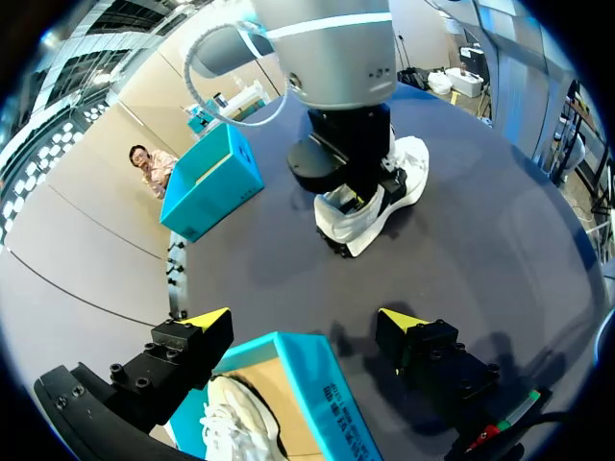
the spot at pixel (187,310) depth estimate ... 155 centimetres
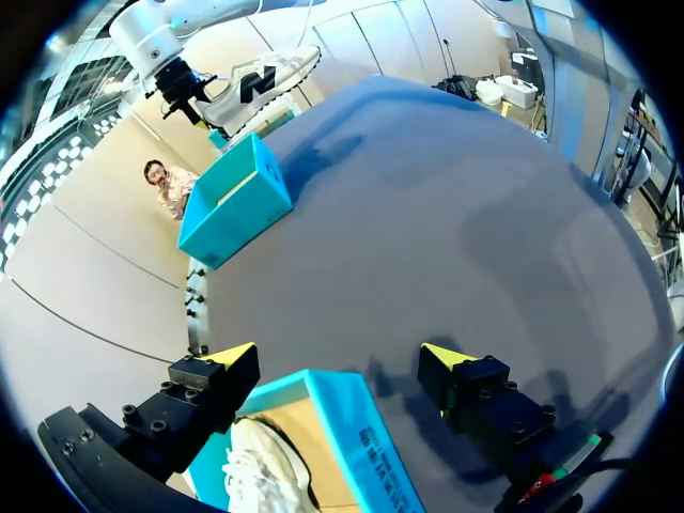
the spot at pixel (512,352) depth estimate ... 22 centimetres
